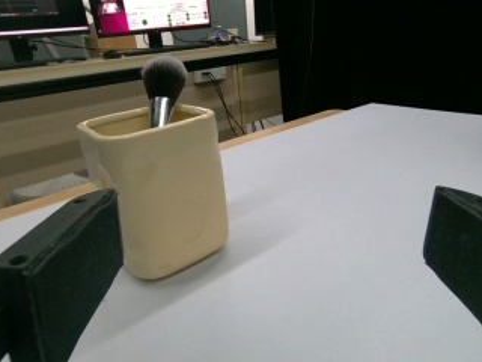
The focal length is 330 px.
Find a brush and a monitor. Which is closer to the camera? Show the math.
Brush: pixel (164, 71), depth ≈ 25.2 cm
Monitor: pixel (122, 17), depth ≈ 169.0 cm
Compare the depths: 25.2 < 169.0
Closer to the camera: brush
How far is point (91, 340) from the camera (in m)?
0.191
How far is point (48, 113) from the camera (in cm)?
128.4
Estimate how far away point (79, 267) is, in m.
0.070
